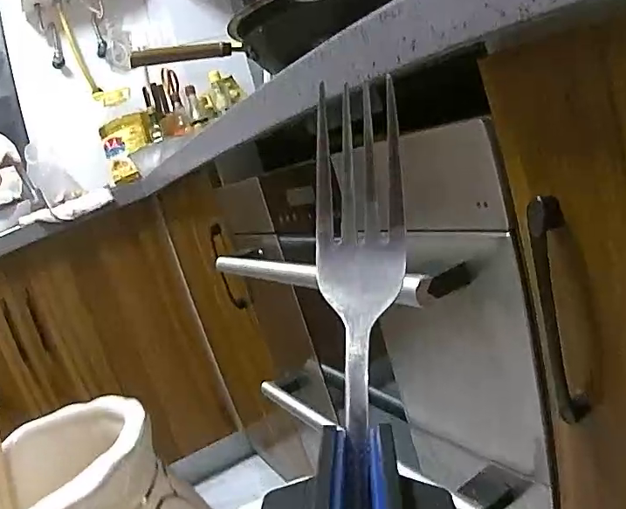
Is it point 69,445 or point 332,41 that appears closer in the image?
point 69,445

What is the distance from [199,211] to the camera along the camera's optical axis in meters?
1.201

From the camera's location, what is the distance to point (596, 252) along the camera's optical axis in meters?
0.271

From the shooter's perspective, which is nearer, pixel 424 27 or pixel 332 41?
pixel 424 27

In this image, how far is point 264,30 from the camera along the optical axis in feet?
2.763

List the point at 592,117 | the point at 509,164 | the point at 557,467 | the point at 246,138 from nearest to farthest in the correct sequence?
the point at 592,117
the point at 509,164
the point at 557,467
the point at 246,138

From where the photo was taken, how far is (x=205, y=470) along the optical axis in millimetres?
1321

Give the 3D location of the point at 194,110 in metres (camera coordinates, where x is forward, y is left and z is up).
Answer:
(1.483, 0.341, 0.416)

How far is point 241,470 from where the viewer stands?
132.8 centimetres

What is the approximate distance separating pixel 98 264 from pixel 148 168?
32.1 centimetres

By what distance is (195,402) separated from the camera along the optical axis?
1307 millimetres

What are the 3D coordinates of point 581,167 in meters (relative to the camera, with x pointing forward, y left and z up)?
(0.262, -0.143, 0.050)

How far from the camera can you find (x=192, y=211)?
1203 millimetres

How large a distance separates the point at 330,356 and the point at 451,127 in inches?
15.24

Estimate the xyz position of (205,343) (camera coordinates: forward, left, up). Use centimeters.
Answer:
(131.5, 27.0, -21.8)

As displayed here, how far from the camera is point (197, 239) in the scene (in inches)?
48.29

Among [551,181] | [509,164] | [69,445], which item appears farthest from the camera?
[509,164]

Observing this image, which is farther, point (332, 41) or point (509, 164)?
point (332, 41)

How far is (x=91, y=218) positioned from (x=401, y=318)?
93.0 cm

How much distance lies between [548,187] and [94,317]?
1.125 meters

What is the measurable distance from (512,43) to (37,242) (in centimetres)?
113.3

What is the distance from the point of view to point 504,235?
33.2cm

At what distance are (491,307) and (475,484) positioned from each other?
18.3cm
